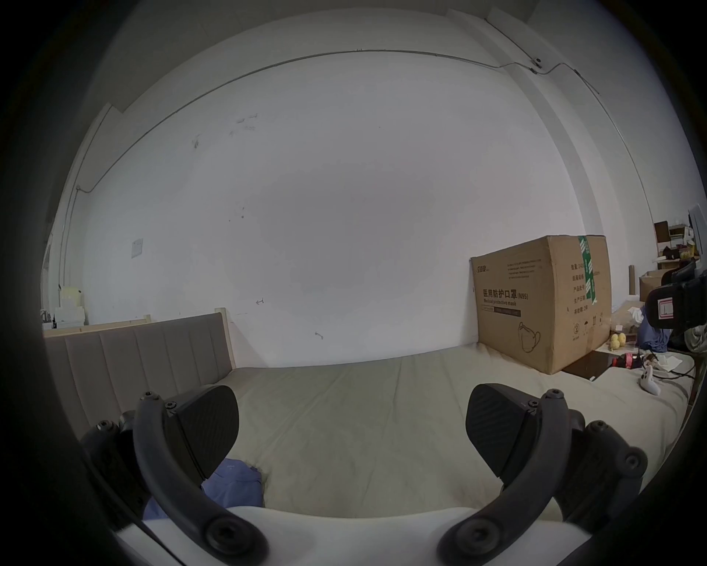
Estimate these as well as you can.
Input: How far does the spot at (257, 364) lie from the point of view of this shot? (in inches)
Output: The spot at (257, 364) sits about 45.2 inches away.
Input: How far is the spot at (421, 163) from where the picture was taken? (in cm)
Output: The depth is 113.4 centimeters.
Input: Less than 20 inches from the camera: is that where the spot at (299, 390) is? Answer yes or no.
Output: No
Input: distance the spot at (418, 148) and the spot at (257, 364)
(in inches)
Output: That's roughly 67.7 inches.
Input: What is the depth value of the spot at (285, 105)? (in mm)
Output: Its depth is about 1191 millimeters.
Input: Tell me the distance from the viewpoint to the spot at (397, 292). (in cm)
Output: Close to 113.0 centimeters.
